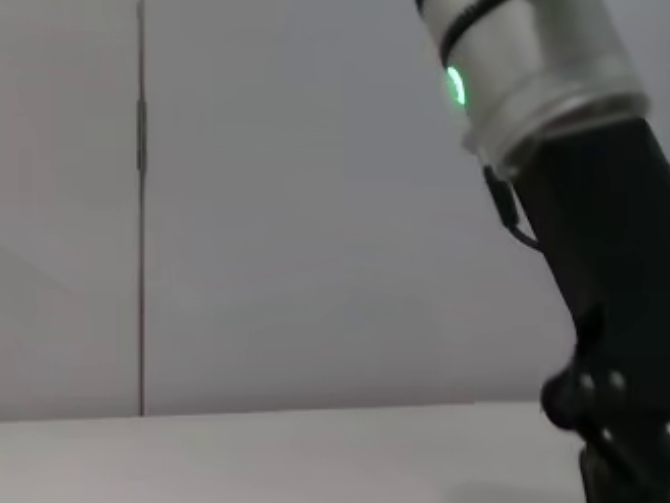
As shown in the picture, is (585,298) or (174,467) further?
(174,467)

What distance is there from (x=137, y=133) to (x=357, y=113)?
0.144 meters

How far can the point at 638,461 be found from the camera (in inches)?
14.81

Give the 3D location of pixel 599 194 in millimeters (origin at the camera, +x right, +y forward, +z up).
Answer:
(83, 387, 18)

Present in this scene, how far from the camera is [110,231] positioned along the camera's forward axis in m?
0.783

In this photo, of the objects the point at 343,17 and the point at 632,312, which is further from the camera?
the point at 343,17

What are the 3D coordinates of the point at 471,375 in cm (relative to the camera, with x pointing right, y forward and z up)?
(9.7, 87.1, -8.8)

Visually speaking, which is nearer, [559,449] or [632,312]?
[632,312]

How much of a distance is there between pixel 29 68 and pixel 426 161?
263 mm

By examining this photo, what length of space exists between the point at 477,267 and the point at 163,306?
0.220m

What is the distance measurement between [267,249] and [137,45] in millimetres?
153

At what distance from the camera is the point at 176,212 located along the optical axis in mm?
792

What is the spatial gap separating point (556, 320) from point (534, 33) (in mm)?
516

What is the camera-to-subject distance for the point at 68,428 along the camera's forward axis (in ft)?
2.450

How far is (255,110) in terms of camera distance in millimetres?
796

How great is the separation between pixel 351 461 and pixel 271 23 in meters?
0.282

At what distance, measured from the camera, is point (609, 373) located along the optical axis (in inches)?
14.56

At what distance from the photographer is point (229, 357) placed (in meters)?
0.815

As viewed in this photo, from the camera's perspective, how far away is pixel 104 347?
0.791 metres

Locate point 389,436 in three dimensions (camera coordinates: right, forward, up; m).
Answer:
(0.034, 0.758, -0.115)

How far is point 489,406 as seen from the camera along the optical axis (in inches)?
33.18
